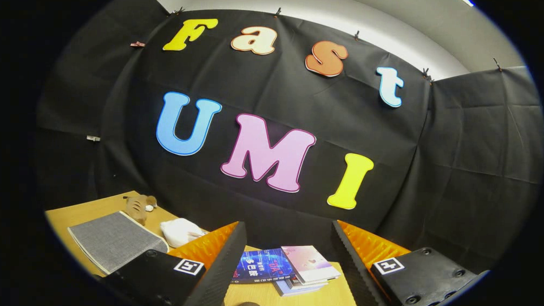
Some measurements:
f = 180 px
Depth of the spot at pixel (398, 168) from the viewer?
78.2 cm
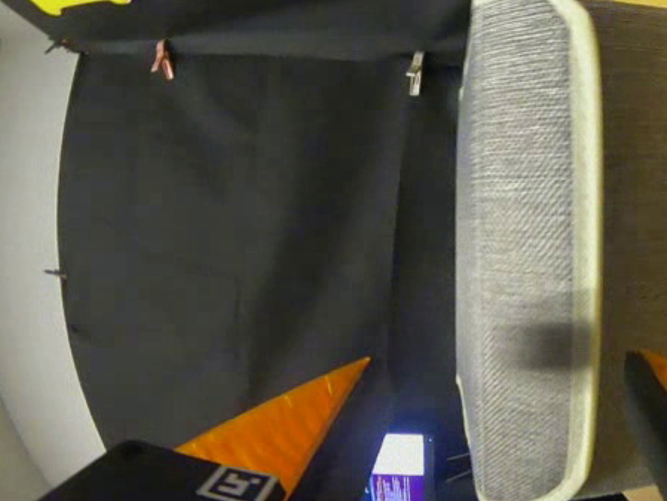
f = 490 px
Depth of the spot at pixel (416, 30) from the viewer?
99.5 cm
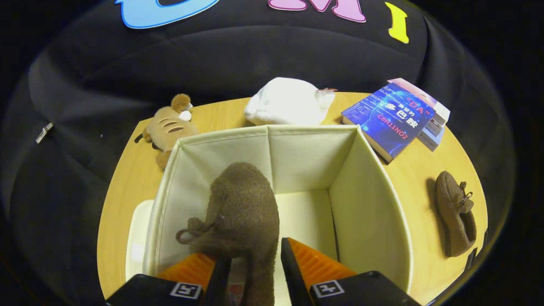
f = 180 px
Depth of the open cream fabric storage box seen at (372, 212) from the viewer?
14.6 cm
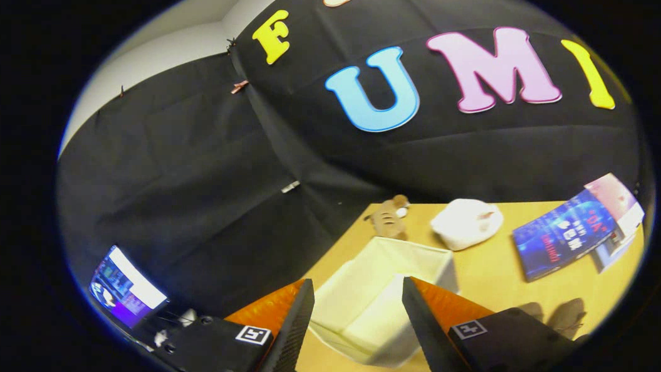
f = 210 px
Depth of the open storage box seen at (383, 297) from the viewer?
43.5 cm
